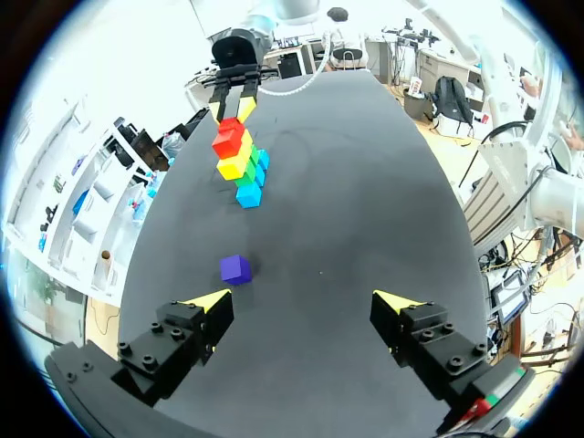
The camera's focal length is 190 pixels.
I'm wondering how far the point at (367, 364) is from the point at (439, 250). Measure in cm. 17.4
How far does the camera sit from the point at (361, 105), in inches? 16.7
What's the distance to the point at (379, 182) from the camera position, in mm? 287
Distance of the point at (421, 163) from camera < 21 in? yes
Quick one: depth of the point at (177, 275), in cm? 27.8
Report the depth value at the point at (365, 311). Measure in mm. 199
